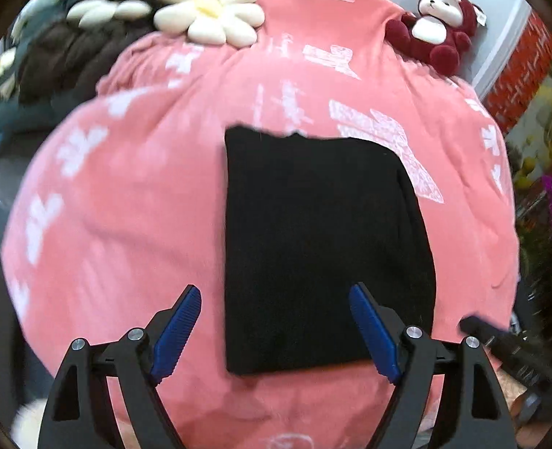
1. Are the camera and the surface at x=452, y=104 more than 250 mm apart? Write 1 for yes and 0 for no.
1
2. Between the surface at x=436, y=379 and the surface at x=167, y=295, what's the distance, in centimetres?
Around 33.4 cm, point to point.
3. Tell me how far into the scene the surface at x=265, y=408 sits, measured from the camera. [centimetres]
14.6 cm, roughly.
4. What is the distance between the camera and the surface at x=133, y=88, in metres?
0.447 m.
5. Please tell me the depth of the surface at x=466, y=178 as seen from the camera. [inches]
18.7 in, roughly.
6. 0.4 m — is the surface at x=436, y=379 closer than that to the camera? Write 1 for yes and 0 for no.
1
